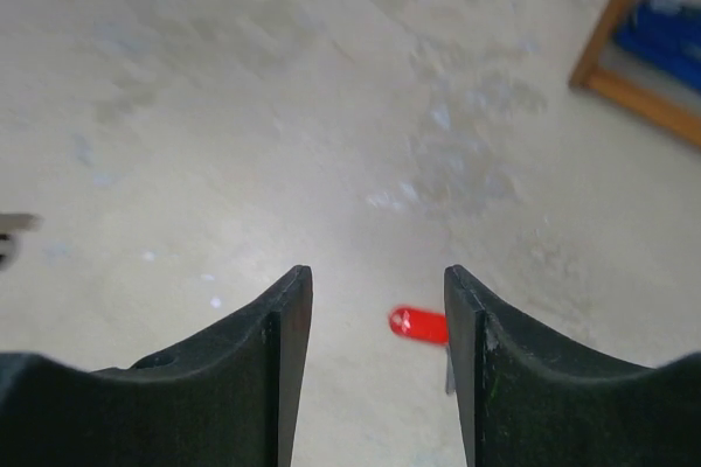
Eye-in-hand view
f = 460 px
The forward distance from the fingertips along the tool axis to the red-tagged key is 7 centimetres.
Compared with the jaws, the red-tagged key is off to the right.
